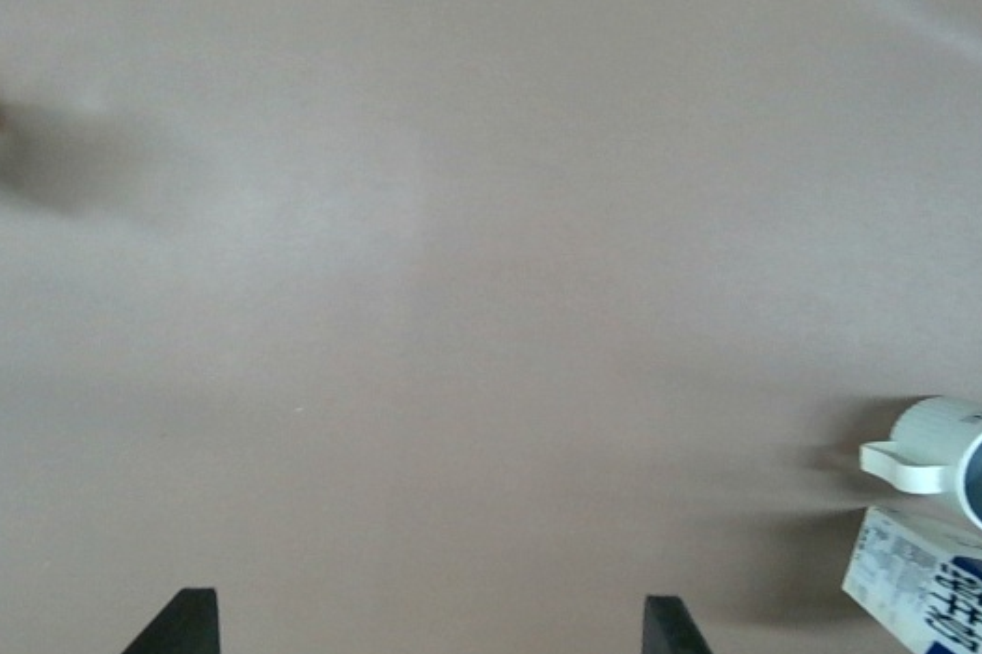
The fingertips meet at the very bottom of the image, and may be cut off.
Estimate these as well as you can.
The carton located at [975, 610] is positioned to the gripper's right.
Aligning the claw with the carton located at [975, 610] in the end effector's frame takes 11.9 in right and 4.1 in down.
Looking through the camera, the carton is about 16.5 in away.
